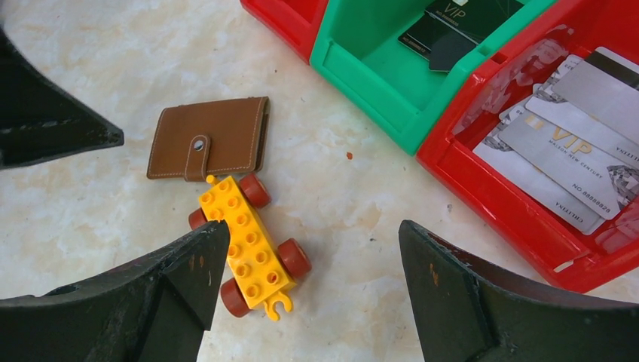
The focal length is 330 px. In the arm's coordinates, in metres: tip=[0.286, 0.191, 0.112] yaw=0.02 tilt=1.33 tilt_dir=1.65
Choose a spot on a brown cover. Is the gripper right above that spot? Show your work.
Brown cover: at (209, 139)
Where the gripper would land: (343, 270)
Gap right in the picture ≈ -0.108 m
Gap up in the picture ≈ 0.111 m
Picture right, in the arm's axes = (cos(yaw), sin(yaw)) = (cos(0.02), sin(0.02)) = (1.000, 0.020)
Picture up, in the arm's axes = (-sin(yaw), cos(yaw)) = (-0.020, 1.000)
Move = gap right × picture right + gap up × picture up = -0.108 × (1.000, 0.020) + 0.111 × (-0.020, 1.000) = (-0.110, 0.109) m
Goal = tip + move = (0.286, 0.191) + (-0.110, 0.109) = (0.176, 0.300) m
Length of the move = √((-0.110)² + 0.109²) = 0.155 m
Lined up (within 0.02 m)? 0.155 ≥ 0.02, so no
